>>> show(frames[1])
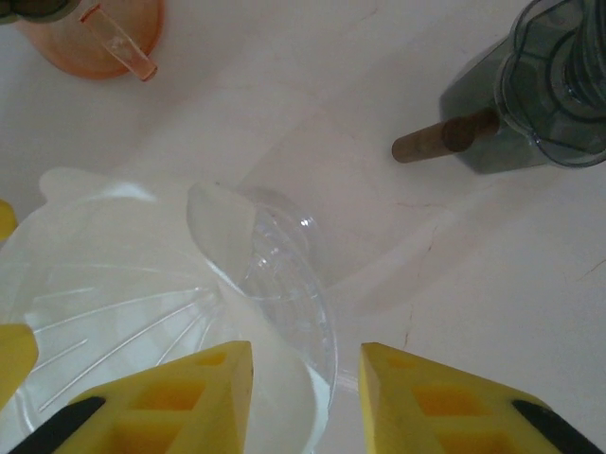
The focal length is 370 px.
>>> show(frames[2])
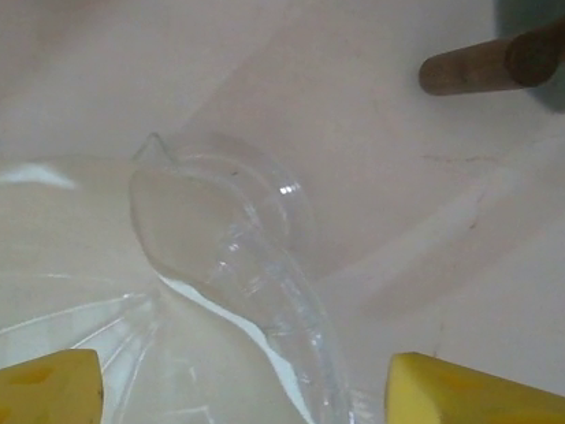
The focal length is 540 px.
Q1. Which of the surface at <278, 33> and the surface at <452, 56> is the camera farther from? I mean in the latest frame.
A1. the surface at <278, 33>

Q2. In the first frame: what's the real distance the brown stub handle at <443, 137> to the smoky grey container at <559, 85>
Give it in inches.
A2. 2.4 in

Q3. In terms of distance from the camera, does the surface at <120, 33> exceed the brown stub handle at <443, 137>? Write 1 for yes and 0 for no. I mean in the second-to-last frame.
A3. 1

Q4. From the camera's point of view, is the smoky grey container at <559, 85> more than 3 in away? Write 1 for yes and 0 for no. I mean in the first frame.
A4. 1

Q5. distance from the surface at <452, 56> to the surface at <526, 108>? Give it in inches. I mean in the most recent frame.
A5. 2.8 in

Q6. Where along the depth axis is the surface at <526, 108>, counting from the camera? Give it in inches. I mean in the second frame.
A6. 11.1 in

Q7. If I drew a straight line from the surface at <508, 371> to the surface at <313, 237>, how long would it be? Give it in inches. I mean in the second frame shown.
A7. 5.0 in

